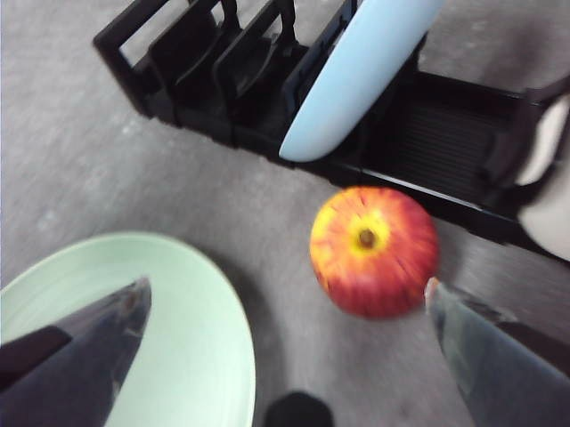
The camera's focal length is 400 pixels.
<question>I wonder which is closer to the gripper fingertips, the black rack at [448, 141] or the green plate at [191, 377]. Answer in a sentence.</question>
<answer>Measured against the black rack and the green plate, the gripper tips sit closer to the green plate.</answer>
<question>you're the gripper. is the apple less than 3.3 centimetres from your fingertips?</question>
<answer>no</answer>
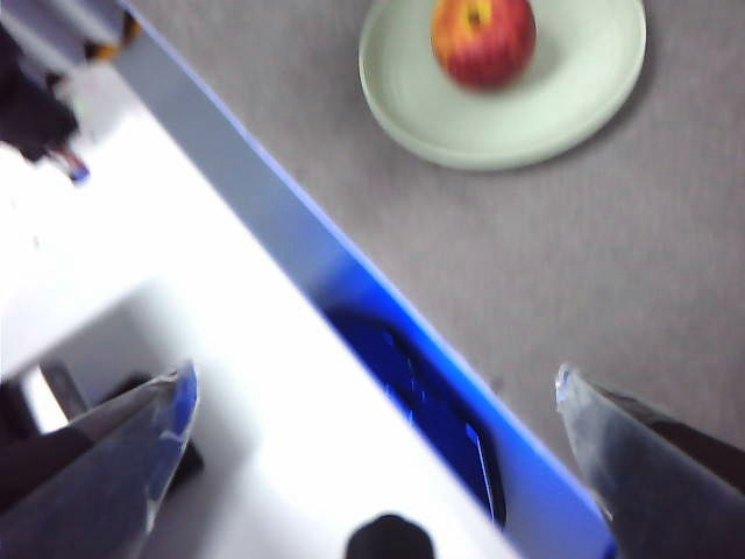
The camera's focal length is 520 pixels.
<question>you're the gripper. is the green plate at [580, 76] less than 20 centimetres from your fingertips?</question>
<answer>no</answer>
